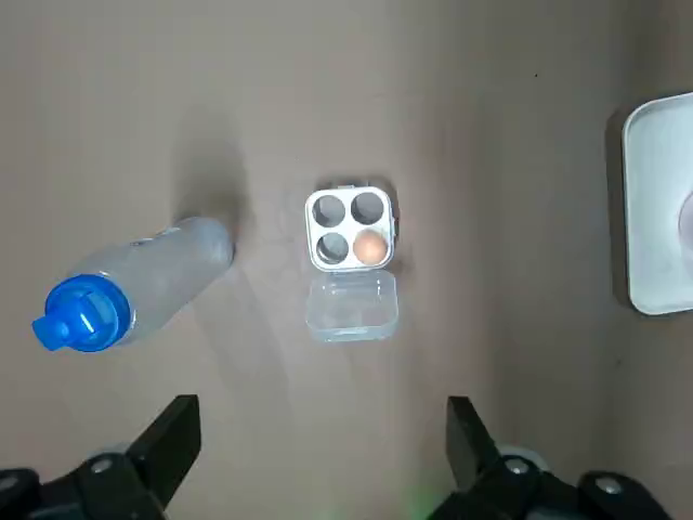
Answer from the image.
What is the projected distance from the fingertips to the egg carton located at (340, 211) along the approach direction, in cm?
Approx. 38 centimetres.
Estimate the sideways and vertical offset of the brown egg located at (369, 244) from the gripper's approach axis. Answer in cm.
To center the brown egg located at (369, 244) on the tool axis, the gripper moves 3 centimetres right and 3 centimetres up.
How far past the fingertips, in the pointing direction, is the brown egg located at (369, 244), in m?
Approx. 0.36 metres.
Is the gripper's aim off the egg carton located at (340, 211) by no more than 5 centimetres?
Nope.
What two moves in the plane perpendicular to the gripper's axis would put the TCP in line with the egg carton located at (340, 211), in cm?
Go 1 centimetre to the left and 7 centimetres up.
